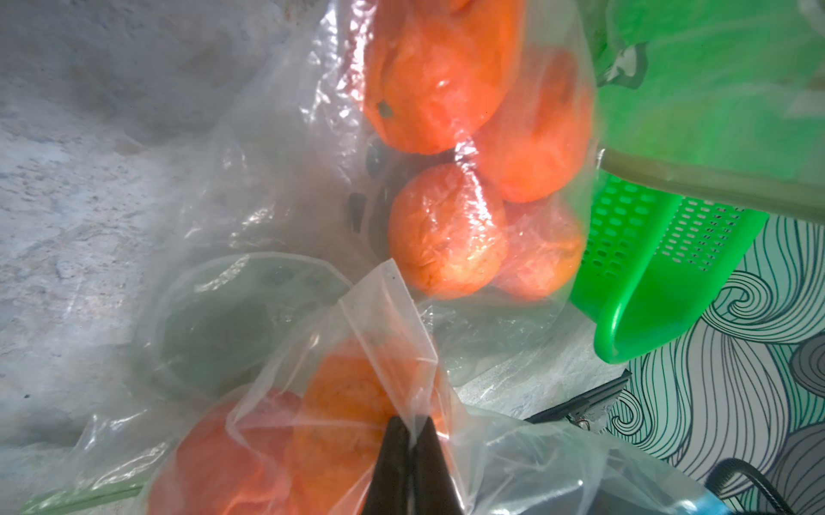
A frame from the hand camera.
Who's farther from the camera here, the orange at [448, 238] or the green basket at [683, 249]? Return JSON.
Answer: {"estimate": "green basket"}
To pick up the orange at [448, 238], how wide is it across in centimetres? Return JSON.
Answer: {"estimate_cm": 5.8}
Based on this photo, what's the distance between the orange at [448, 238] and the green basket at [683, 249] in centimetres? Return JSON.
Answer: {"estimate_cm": 36.6}
